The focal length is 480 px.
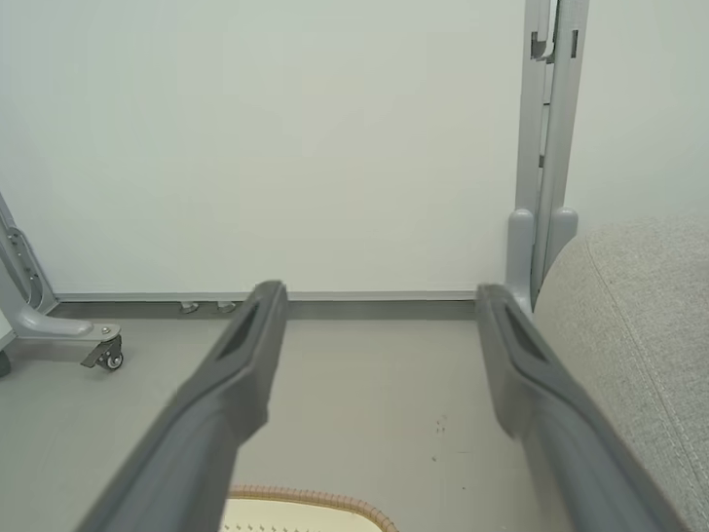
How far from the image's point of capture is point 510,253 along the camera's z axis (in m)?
0.798

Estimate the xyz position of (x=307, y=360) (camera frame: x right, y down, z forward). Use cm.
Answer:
(-8.5, 17.0, 86.4)

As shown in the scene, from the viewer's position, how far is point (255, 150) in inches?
31.02

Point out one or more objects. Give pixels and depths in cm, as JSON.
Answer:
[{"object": "seat", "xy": [666, 414], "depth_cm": 29.4}]

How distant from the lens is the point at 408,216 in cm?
80.7

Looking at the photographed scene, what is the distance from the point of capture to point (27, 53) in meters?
0.759

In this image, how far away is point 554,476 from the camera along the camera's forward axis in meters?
0.068

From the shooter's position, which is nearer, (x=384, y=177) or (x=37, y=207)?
(x=384, y=177)

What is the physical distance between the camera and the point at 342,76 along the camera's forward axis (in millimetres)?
708

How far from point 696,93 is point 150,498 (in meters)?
0.815

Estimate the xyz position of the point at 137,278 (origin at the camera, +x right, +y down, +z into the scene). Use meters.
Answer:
(-0.435, 0.025, 0.963)

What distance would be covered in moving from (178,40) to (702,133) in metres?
0.784

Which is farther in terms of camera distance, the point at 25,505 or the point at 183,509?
the point at 25,505

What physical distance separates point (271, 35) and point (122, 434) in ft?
2.163

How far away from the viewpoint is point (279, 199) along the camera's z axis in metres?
0.827

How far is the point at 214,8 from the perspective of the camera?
685 millimetres

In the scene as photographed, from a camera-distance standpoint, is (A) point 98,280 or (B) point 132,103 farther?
(A) point 98,280

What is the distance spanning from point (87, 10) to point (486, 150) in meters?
0.645
